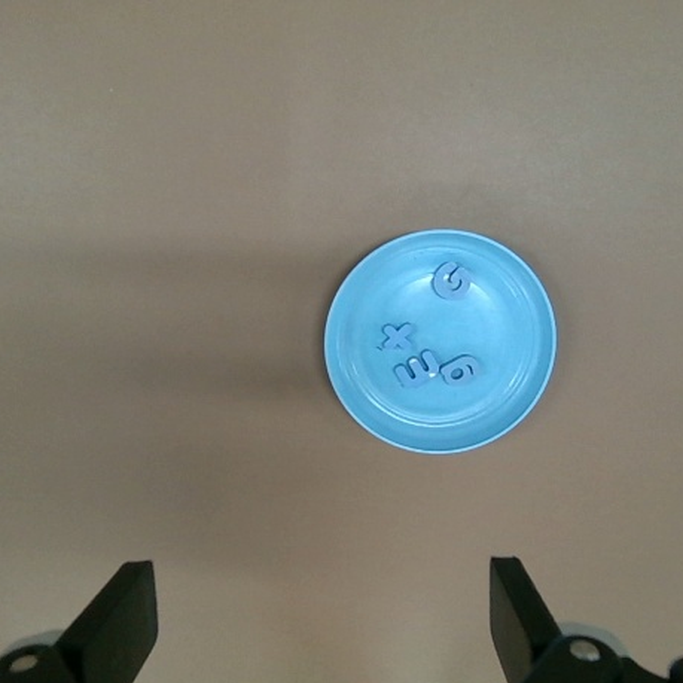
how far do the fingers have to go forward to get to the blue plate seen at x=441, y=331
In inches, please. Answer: Roughly 14.0 inches ahead of the tips.
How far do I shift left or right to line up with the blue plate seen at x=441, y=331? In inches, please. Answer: 3.4 inches to the right, more or less.
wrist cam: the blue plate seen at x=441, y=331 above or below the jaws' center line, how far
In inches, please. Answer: The blue plate seen at x=441, y=331 is 1.7 inches up.
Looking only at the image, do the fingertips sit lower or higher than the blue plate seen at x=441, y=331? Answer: The fingertips are lower in the image.
